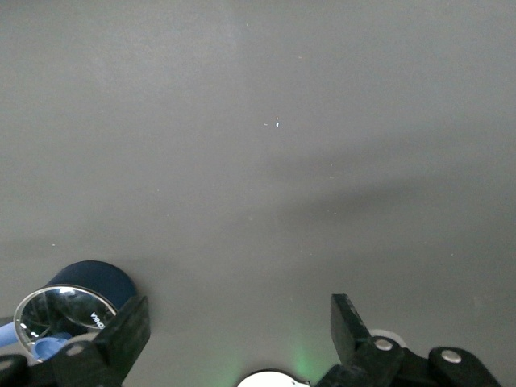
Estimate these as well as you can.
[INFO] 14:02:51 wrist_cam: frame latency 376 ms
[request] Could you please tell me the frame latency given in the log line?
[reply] The frame latency is 376 ms.
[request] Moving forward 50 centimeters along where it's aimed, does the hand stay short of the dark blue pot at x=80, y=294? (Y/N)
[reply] N
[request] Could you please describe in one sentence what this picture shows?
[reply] A mostly bare grey surface is seen from above, with black gripper fingers along the bottom edge and a dark blue pot with a clear lid at the lower left.
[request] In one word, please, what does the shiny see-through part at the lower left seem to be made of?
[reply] Glass
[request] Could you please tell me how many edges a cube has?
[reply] Twelve edges
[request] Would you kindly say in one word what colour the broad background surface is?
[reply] Grey
